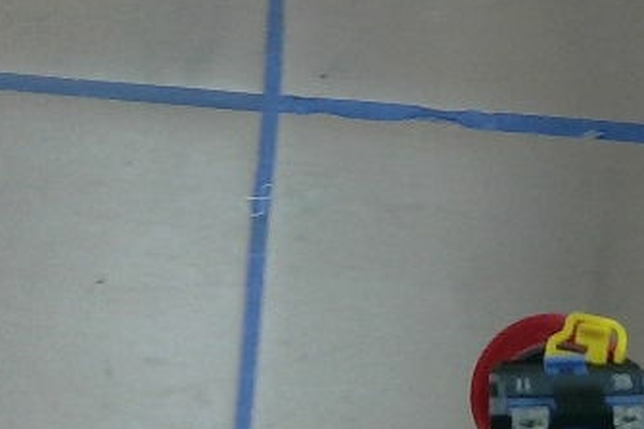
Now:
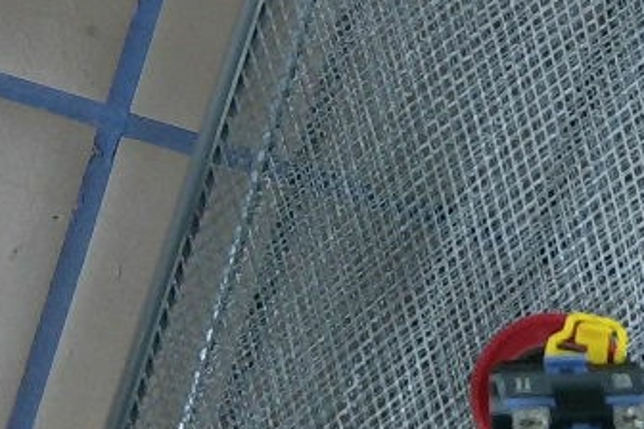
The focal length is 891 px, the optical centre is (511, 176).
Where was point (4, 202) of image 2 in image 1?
[638, 221]
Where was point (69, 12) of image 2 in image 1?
out of view
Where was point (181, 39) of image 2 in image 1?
out of view
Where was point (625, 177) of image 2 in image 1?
out of view
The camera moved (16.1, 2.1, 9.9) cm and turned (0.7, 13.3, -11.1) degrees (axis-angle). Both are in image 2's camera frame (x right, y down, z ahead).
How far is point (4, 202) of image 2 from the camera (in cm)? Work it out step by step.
In image 1: (638, 221)
Lens distortion: small
Without the rotation = (638, 221) rotated by (-0.7, -13.3, 11.1) degrees = (419, 235)
Disparity in x = 419 - 4 = 415 px
Pixels from centre = 419 - 511 = -92 px
Depth = (focal length * move right - pixels from centre * move ahead) / disparity = (891 * 16.1 - (-92) * 9.9) / 415 = (14345.1 - (-910.8)) / 415 = 15255.9 / 415 = 36.8 cm
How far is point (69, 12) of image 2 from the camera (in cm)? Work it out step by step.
In image 1: out of view, so can't triangulate
Estimated depth ≈ 36.9 cm
